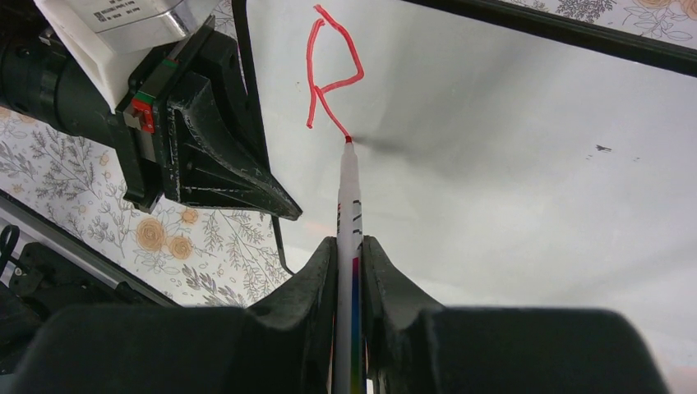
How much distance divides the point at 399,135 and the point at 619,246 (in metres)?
0.12

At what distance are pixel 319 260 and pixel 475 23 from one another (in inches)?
3.53

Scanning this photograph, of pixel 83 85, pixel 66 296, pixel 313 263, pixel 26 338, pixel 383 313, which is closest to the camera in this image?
pixel 383 313

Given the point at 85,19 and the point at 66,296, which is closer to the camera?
the point at 85,19

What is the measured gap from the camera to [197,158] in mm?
203

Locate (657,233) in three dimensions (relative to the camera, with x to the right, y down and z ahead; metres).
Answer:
(0.139, 0.015, 0.160)

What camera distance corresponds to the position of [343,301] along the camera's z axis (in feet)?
0.36

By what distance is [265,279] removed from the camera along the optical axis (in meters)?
0.40

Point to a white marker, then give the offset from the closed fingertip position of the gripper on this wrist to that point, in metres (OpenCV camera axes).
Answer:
[349,189], offset (0.000, -0.023, 0.002)

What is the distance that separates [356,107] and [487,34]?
2.41 inches

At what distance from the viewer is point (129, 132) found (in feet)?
0.53

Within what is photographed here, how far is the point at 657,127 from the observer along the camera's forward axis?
120mm

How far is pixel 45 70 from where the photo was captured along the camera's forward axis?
0.17 meters

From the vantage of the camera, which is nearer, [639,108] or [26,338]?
[639,108]

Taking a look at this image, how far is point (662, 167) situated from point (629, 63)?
5.1cm

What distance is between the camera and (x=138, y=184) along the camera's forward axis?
19.8 cm

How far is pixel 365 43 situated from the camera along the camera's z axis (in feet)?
0.42

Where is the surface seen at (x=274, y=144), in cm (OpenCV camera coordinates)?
(-4.3, -3.1, 19.7)
